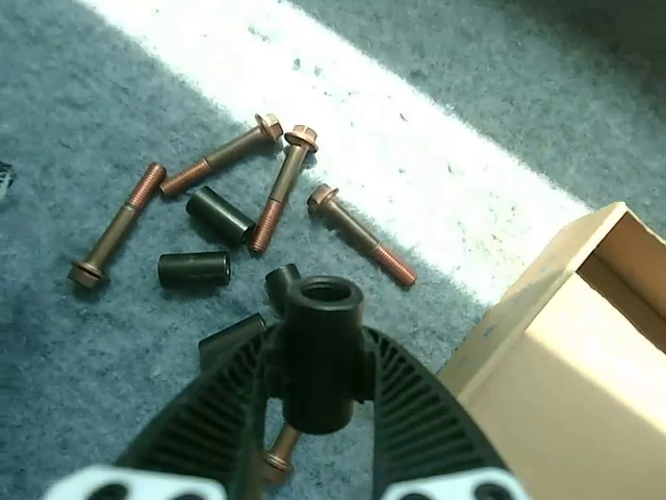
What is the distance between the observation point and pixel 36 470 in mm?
227

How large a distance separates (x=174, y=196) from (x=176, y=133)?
0.037 meters

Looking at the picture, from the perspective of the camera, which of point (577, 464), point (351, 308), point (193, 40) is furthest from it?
point (193, 40)

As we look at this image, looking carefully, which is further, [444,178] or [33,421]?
[444,178]

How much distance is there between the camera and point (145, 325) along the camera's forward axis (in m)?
0.246

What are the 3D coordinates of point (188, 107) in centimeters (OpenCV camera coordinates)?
(-9.0, -8.2, 27.1)

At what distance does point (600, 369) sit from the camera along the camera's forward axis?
271mm

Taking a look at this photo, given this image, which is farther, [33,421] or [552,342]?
[552,342]

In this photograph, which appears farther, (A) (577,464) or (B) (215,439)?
(A) (577,464)

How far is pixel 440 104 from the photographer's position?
11.50 inches

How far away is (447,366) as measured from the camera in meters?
0.251

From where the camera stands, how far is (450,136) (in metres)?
0.289

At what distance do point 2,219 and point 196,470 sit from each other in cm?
23.5

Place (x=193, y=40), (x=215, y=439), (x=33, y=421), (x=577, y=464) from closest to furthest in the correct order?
(x=215, y=439) < (x=33, y=421) < (x=577, y=464) < (x=193, y=40)

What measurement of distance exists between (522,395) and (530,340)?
3.1 cm

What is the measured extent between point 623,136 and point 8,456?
39.3 centimetres

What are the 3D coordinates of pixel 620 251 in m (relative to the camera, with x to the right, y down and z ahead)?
(0.154, 0.000, 0.264)

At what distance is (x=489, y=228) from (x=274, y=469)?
0.582 feet

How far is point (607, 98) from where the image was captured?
0.308m

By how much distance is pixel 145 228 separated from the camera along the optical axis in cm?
25.5

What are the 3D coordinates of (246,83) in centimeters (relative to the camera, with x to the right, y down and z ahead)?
(-5.8, -9.9, 27.8)

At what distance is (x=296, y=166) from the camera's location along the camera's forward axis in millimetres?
262

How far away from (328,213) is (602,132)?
0.616ft
